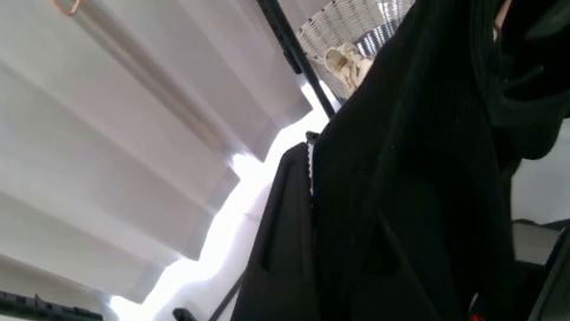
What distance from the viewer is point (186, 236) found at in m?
1.25

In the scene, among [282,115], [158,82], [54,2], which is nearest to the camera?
[54,2]

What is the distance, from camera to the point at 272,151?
53.94 inches

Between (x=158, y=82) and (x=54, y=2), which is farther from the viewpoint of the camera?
(x=158, y=82)

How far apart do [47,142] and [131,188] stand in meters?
0.25

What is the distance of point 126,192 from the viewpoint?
1048 millimetres

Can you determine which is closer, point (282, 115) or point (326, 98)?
point (326, 98)

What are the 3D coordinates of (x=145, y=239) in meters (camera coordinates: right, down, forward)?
(-0.424, 0.240, 1.143)

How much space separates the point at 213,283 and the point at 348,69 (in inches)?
31.40

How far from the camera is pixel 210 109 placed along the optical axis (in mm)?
1134

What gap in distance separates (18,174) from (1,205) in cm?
8.1

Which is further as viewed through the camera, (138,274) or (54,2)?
(138,274)

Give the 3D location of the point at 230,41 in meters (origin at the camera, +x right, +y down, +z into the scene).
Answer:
(-0.155, -0.337, 1.088)

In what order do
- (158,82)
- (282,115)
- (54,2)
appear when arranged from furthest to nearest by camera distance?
(282,115) → (158,82) → (54,2)

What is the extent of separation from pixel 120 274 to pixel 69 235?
225mm

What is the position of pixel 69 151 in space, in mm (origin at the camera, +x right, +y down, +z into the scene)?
(-516, -22, 903)

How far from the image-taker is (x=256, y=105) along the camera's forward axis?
124.6 centimetres

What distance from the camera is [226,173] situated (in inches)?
49.94

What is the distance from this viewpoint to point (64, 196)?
93.6 centimetres

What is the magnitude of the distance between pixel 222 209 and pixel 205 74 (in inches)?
18.47

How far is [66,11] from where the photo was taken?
30.93 inches

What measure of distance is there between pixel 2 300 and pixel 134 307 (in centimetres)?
72.1

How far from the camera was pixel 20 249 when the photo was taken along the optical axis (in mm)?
920
